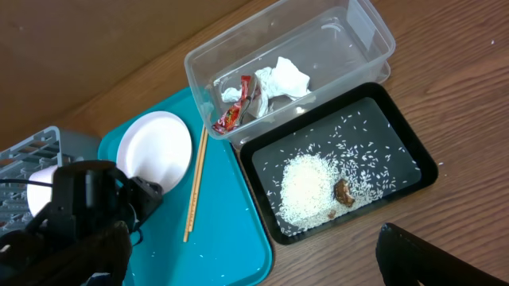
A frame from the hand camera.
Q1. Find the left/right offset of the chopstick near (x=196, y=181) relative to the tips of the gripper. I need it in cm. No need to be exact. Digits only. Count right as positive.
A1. -11

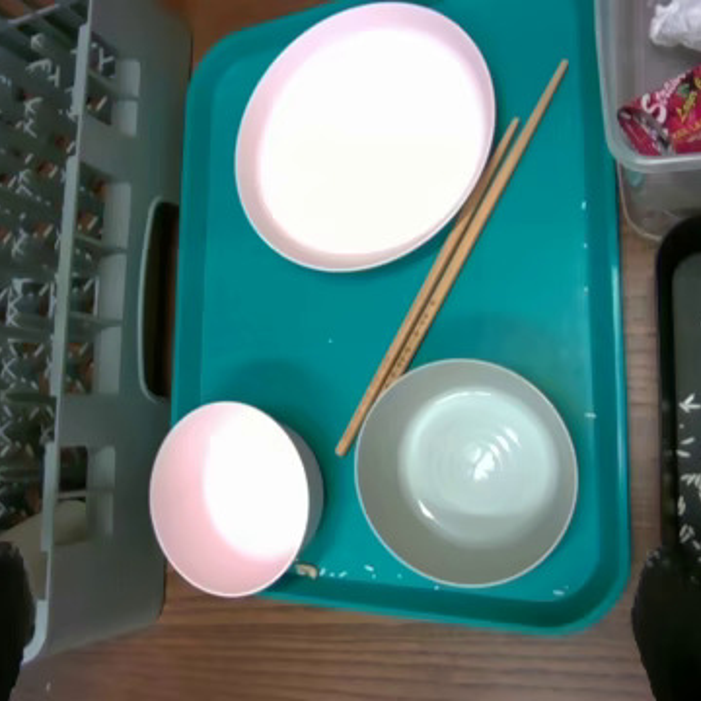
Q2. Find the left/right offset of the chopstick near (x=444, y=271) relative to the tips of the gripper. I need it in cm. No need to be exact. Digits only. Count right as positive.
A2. 7

